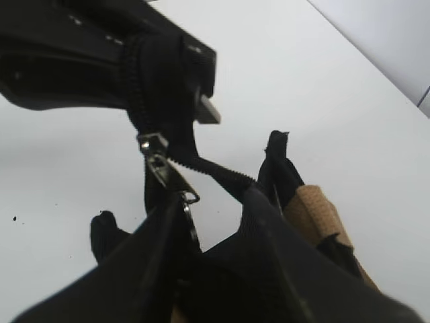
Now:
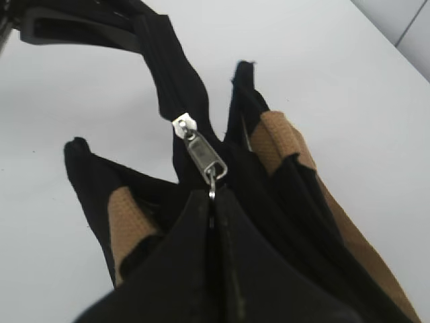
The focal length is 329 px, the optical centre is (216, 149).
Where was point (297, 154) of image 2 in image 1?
[337, 234]
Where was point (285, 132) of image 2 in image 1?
[324, 209]
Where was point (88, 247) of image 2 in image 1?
hidden
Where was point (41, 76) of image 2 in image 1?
[66, 126]
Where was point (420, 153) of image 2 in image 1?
out of view
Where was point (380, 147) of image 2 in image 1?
[408, 210]
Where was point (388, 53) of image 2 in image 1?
[410, 113]
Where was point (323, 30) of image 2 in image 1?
[343, 89]
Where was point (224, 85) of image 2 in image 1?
[244, 140]
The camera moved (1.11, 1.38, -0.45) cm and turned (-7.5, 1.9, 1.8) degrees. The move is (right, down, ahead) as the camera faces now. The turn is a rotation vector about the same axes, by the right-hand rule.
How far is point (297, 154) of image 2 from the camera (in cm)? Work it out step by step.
Match in image 1: (337, 234)
Lens distortion: small
Without the rotation = (337, 234) rotated by (7.5, -1.9, -1.8) degrees = (324, 185)
Shift in y = 185 - 154 = 31 px
Pixels from centre = 185 - 149 = 36 px
Depth = (focal length * move down - pixels from centre * move ahead) / shift = (329 * 1.38 - 36 * (-0.45)) / 31 = (454.02 - (-16.2)) / 31 = 470.22 / 31 = 15.2 cm
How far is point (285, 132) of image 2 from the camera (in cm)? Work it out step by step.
Match in image 1: (324, 209)
Lens distortion: small
Without the rotation = (324, 209) rotated by (7.5, -1.9, -1.8) degrees = (312, 162)
Shift in y = 162 - 132 = 30 px
Pixels from centre = 162 - 149 = 13 px
Depth = (focal length * move down - pixels from centre * move ahead) / shift = (329 * 1.38 - 13 * (-0.45)) / 30 = (454.02 - (-5.85)) / 30 = 459.87 / 30 = 15.3 cm
